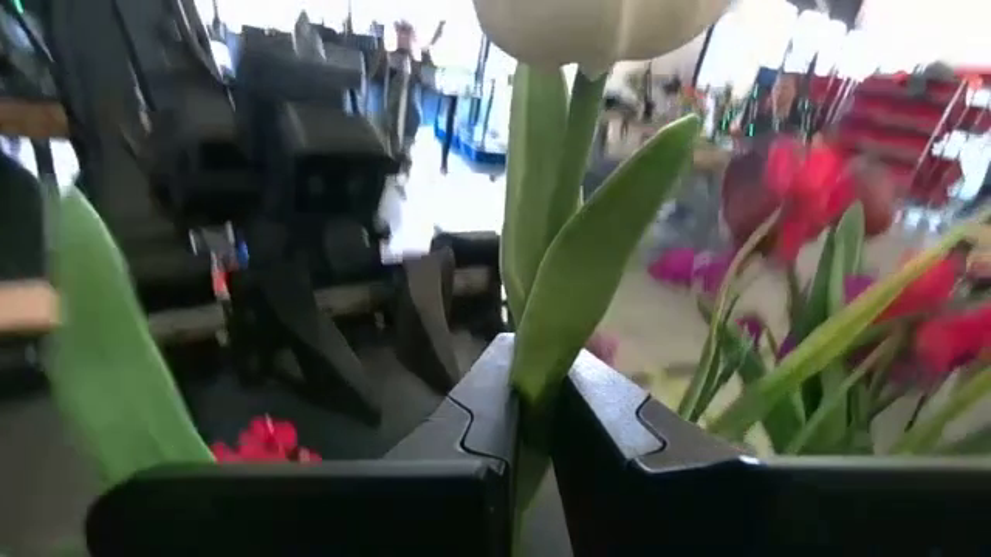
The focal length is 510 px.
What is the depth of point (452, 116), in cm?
439.9
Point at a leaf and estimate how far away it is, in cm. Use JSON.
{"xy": [582, 265], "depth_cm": 8.5}
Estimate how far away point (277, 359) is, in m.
0.213
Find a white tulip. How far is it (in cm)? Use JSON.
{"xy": [590, 33], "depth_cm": 7.9}
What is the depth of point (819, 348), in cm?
14.6
